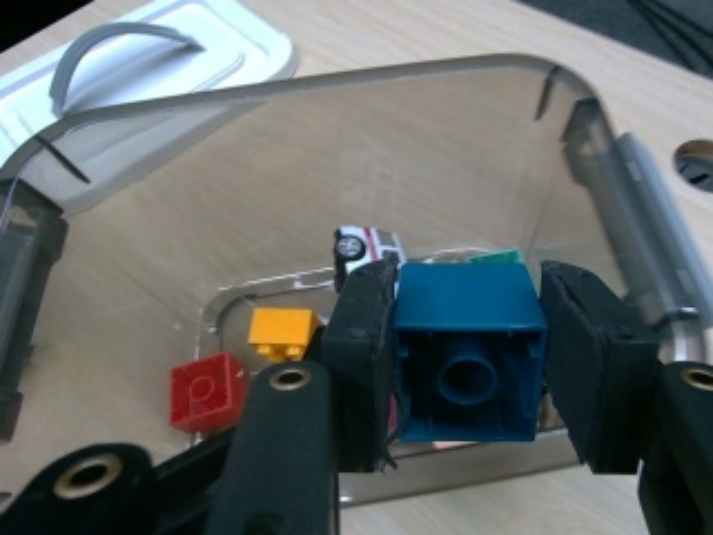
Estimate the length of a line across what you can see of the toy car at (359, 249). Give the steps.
True span ≈ 3.9 cm
Edges: (334, 260), (395, 234)
Span in pixels = √((395 − 334)² + (260 − 234)²) = 66 px
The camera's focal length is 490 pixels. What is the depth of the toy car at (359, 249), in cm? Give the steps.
Distance from the camera = focal length × true span / span in pixels = 490 × 3.9 / 66 = 29.0 cm
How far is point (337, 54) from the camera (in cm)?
41.2
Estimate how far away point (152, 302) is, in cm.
26.9
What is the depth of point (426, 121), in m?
0.23
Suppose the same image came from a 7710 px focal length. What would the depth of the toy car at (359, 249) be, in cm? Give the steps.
Distance from the camera = focal length × true span / span in pixels = 7710 × 3.9 / 66 = 455.6 cm
